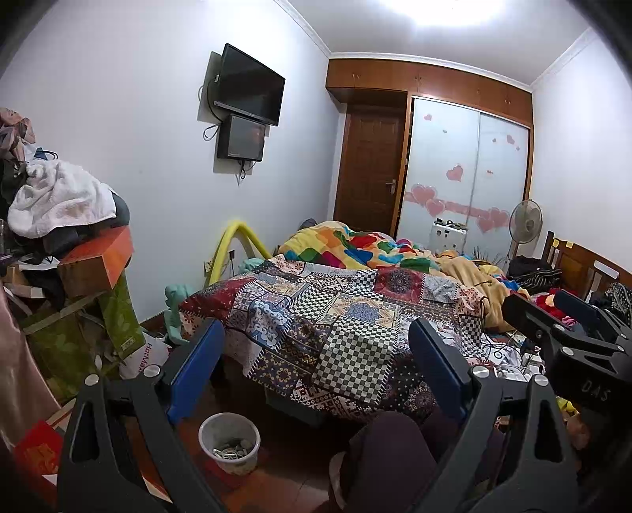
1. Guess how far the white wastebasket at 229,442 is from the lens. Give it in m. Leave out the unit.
0.63
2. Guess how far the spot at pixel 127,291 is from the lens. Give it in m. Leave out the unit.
0.59
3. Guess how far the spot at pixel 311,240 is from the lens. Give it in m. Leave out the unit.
1.30
